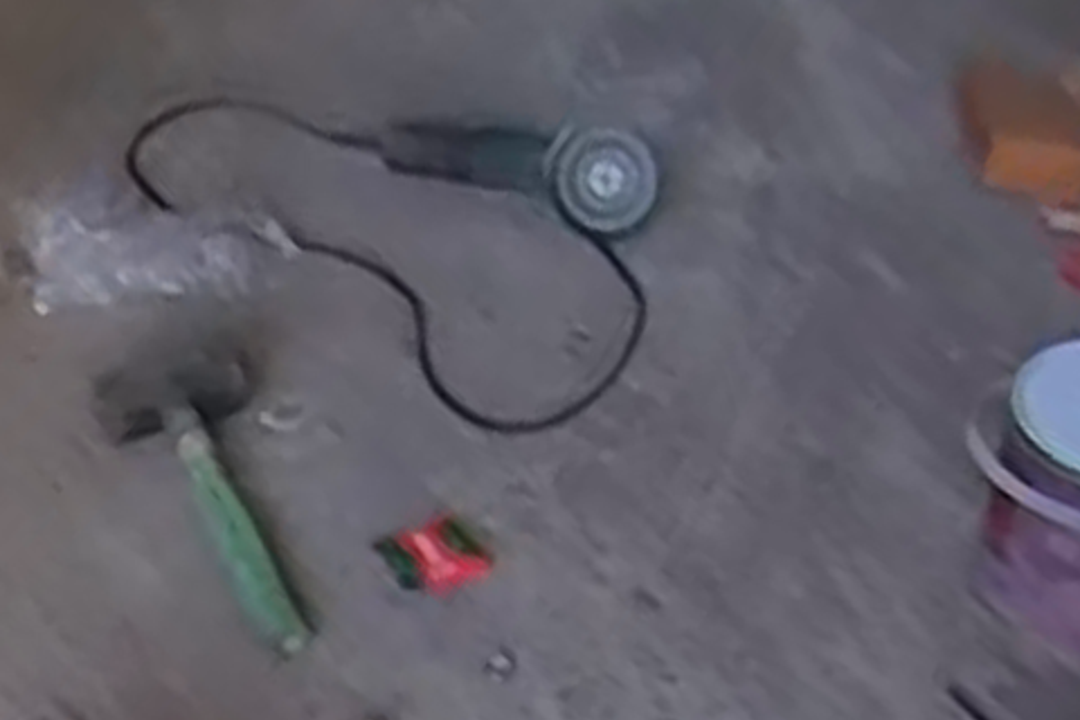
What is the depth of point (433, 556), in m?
1.329
